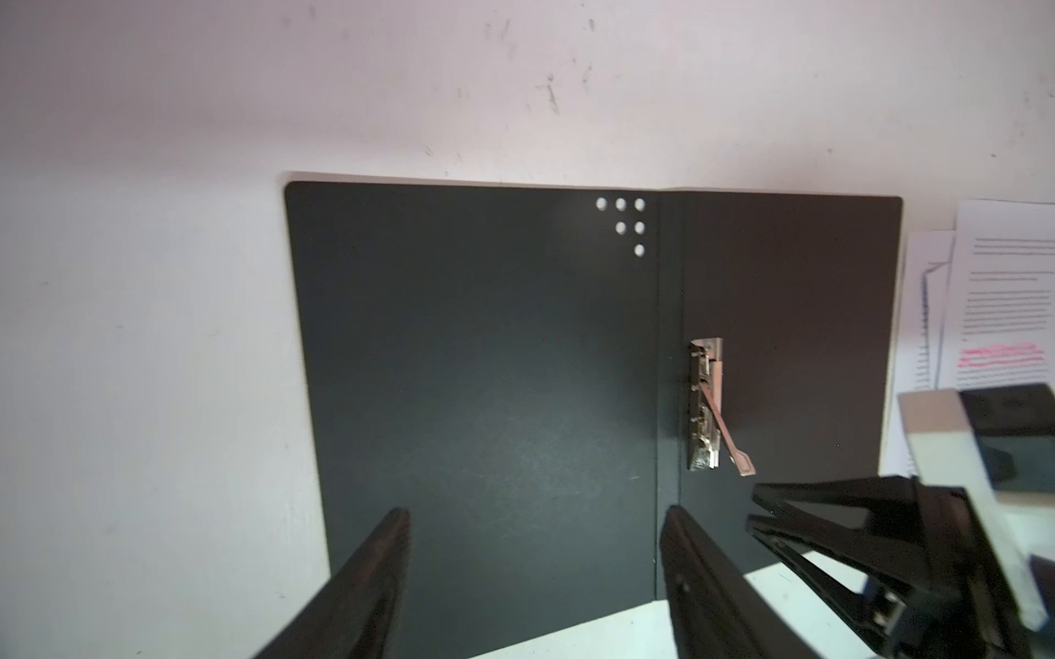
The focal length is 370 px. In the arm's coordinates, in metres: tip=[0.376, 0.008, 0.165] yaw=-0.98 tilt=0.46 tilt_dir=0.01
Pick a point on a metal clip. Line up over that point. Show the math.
Metal clip: pixel (709, 429)
Where the gripper would land: (464, 388)
Error right in the image ≈ 0.191 m
Error up in the image ≈ -0.045 m
Image right, in the arm's axes = (cos(yaw), sin(yaw)) = (cos(-0.98), sin(-0.98)) = (0.557, -0.830)
Image up, in the arm's axes = (-sin(yaw), cos(yaw)) = (0.830, 0.557)
Move = error right × image right + error up × image up = 0.191 × (0.557, -0.830) + (-0.045) × (0.830, 0.557) = (0.069, -0.184) m
New position = tip + move = (0.376, 0.008) + (0.069, -0.184) = (0.445, -0.176) m
Length of the move = √(0.069² + (-0.184)²) = 0.197 m
Lined up before moving (within 0.02 m)? 0.197 ≥ 0.02, so no
